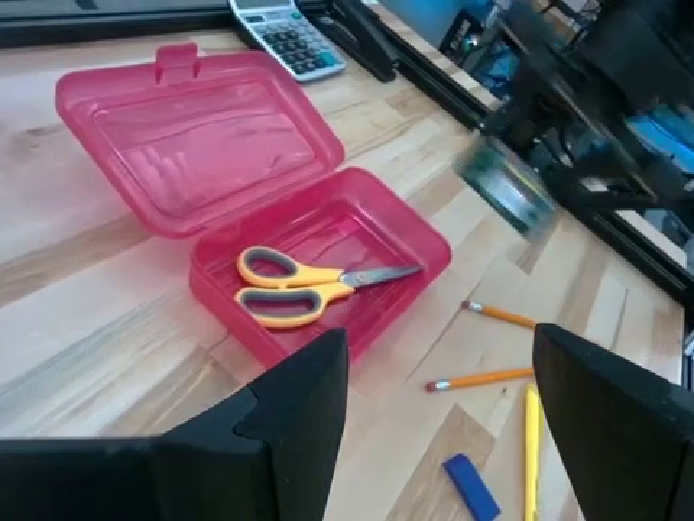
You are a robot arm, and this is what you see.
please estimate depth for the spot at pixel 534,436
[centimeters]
38.7cm

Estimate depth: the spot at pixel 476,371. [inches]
16.4in

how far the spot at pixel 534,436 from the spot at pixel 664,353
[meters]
0.304m

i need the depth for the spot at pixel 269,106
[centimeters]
47.9cm

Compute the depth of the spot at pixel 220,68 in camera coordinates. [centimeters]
45.0cm

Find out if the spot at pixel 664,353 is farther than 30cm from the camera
Yes

